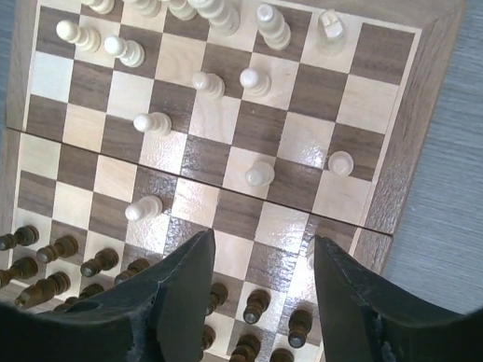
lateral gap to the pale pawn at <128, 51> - 8.5 centimetres left
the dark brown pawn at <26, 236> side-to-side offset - 17.7 centimetres left
